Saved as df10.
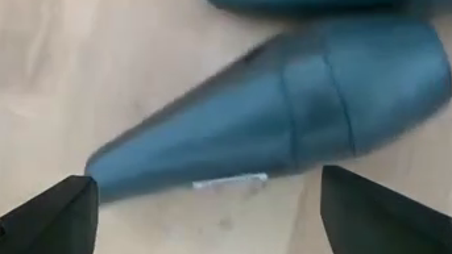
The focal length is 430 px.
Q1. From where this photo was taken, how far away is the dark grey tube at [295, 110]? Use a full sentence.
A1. In camera coordinates, the dark grey tube at [295, 110] has a depth of 12.2 centimeters.

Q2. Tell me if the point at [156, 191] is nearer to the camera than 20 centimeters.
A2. yep

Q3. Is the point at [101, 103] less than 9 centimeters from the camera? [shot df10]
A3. nope

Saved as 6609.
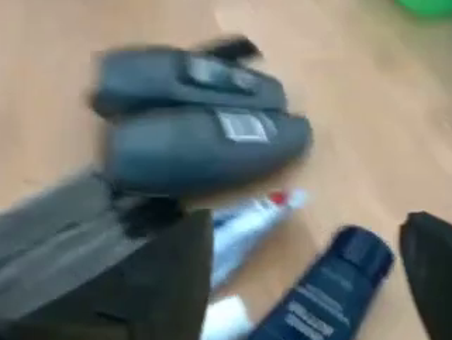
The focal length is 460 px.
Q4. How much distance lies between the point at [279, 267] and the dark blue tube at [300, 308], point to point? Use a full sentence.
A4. Between the point at [279, 267] and the dark blue tube at [300, 308], the distance is 3.6 centimeters.

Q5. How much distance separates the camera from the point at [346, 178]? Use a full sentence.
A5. Along the camera's viewing axis, the point at [346, 178] is 25.6 centimeters out.

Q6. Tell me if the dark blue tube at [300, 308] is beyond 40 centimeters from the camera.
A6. nope

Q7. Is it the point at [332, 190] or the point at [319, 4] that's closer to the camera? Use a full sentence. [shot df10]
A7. In the depth comparison of the point at [332, 190] and the point at [319, 4], the closer one is the point at [332, 190].

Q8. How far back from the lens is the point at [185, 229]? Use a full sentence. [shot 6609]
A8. The distance from the camera to the point at [185, 229] is 9.6 centimeters.

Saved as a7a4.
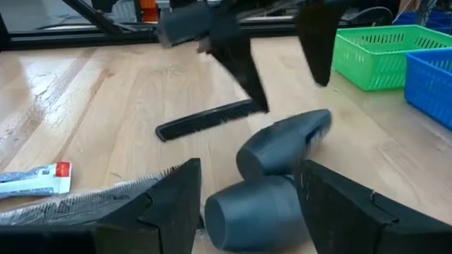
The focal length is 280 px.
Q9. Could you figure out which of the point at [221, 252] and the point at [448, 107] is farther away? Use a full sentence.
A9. Seen from the camera, of the point at [221, 252] and the point at [448, 107] the further one is the point at [448, 107].

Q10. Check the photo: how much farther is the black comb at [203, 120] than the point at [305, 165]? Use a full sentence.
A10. The depth gap between the point at [305, 165] and the farther black comb at [203, 120] is 21.1 centimeters.

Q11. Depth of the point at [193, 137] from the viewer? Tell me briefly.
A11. The point at [193, 137] sits 28.8 centimeters from the camera.

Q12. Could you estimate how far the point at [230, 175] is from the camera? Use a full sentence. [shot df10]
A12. The estimated depth of the point at [230, 175] from the camera is 13.0 centimeters.

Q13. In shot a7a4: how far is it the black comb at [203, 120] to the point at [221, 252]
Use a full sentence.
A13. The distance separating the black comb at [203, 120] and the point at [221, 252] is roughly 15.7 centimeters.

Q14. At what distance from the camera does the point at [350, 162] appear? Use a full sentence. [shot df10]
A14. The camera sees the point at [350, 162] at a depth of 15.4 centimeters.

